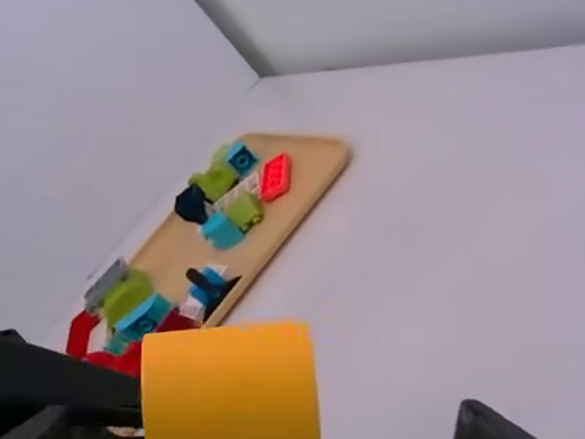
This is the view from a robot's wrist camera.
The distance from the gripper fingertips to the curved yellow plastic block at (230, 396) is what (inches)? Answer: 0.4 in
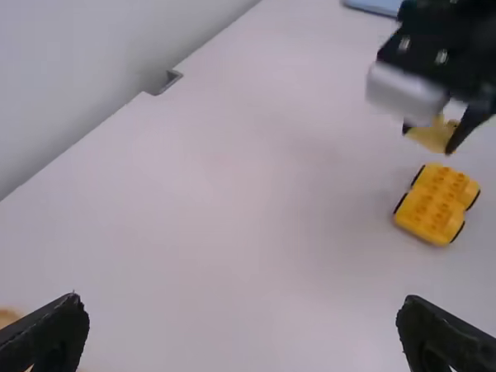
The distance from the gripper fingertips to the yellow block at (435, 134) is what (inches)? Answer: 9.6 in
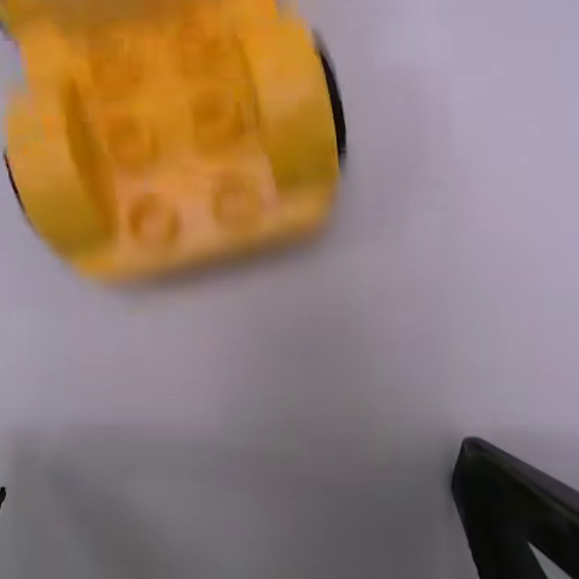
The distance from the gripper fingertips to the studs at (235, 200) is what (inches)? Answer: 2.1 in
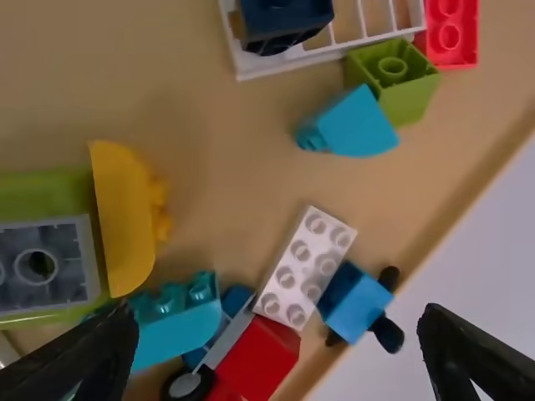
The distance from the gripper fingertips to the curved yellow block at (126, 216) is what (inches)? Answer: 2.9 in
